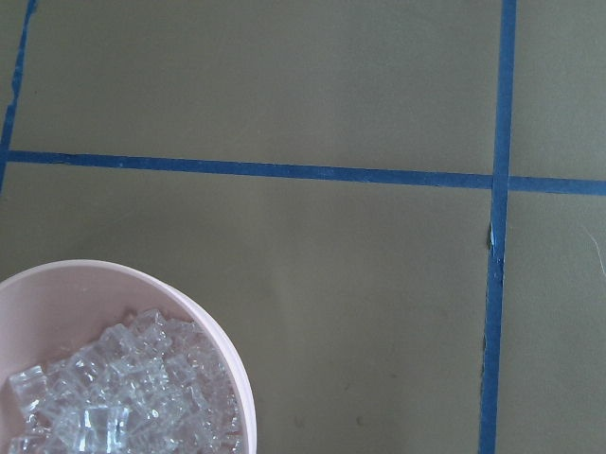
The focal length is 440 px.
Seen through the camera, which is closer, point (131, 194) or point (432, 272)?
point (432, 272)

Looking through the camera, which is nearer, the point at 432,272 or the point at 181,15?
the point at 432,272

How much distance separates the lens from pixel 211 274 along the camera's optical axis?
1.085 feet

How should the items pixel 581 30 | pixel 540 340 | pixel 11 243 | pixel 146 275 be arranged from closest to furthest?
pixel 146 275, pixel 540 340, pixel 581 30, pixel 11 243

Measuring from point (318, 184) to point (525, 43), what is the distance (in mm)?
180

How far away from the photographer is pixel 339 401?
304mm

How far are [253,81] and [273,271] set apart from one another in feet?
0.494

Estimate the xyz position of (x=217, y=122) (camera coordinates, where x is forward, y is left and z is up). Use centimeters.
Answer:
(34.6, 6.9, 8.2)

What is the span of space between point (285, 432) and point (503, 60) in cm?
30.8

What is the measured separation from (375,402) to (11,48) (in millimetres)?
427

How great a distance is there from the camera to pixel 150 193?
348 millimetres

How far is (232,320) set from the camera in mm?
323

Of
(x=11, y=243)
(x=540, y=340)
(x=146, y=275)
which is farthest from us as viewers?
(x=11, y=243)

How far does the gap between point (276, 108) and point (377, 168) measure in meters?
0.092

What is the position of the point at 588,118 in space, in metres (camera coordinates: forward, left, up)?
(0.301, -0.196, 0.074)

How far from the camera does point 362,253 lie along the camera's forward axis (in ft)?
1.033

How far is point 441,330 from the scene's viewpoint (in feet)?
0.983

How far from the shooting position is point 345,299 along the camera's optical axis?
0.313 meters

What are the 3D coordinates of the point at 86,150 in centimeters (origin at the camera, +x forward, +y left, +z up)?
(36.2, 18.0, 6.2)

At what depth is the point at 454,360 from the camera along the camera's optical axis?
296mm

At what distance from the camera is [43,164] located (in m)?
0.368

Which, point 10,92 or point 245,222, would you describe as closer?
point 245,222

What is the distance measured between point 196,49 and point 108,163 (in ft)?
0.385
